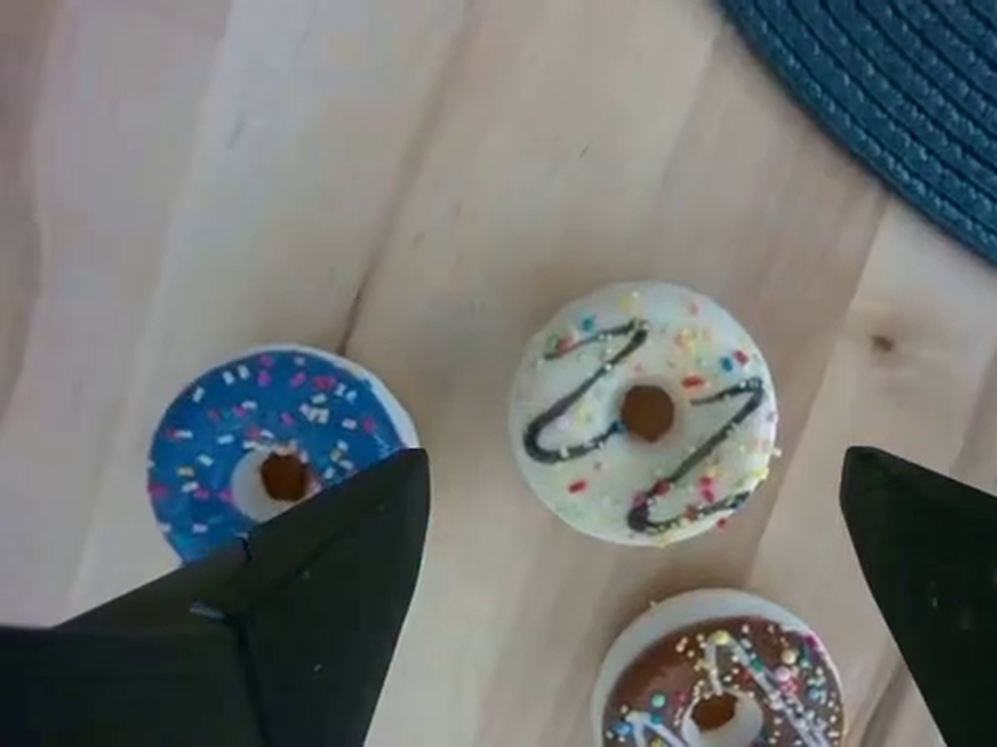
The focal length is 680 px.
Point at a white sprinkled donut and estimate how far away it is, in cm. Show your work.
Position in the image: (644, 401)
Opposite edges: (551, 323), (736, 508)
Apparent size = sqrt((736 - 551)^2 + (508 - 323)^2) = 262 px
Real size ≈ 4.6 cm
Depth = focal length * real size / apparent size = 680 * 4.6 / 262 = 11.9 cm
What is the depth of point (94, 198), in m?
0.13
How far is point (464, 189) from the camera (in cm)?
13.1
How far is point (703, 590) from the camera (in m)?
0.14
